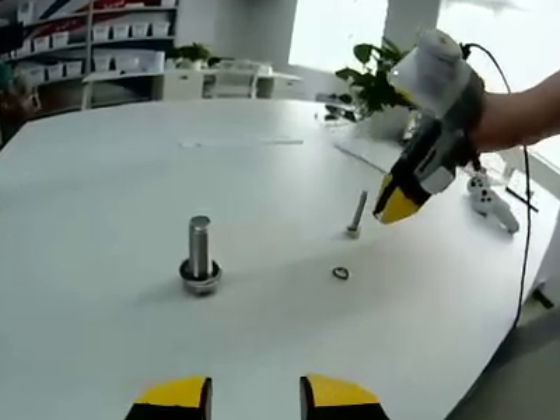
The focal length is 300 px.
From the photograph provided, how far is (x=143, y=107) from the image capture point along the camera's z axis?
908 millimetres

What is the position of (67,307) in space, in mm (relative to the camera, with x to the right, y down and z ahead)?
(-184, 80, 199)

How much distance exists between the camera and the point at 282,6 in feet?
12.796

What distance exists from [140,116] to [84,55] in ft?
14.809

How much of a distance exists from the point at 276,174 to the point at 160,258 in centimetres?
27.8

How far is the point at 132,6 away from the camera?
3.555 m

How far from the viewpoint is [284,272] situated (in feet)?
0.957

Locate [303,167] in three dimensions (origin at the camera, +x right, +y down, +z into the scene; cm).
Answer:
(4.4, -8.2, 56.1)

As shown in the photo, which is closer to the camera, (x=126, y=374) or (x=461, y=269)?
(x=126, y=374)

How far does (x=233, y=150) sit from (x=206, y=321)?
0.423 meters

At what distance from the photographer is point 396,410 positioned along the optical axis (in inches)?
6.78

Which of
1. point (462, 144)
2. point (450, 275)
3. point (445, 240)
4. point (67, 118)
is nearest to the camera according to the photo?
point (462, 144)

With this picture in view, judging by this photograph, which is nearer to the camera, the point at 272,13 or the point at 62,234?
the point at 62,234

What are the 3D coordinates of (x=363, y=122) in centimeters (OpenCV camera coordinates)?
(27.5, -29.0, 92.1)

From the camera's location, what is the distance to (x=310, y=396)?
0.087 meters

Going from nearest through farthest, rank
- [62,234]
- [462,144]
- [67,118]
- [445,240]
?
[462,144]
[62,234]
[445,240]
[67,118]

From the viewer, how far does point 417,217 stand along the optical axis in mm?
463

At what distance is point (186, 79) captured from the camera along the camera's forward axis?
8.400 feet

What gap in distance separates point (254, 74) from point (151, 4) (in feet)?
9.434

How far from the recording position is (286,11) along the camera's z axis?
3871mm

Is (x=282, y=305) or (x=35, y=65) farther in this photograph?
(x=35, y=65)

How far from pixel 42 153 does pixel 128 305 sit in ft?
1.714

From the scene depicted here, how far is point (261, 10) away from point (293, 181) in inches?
198.51
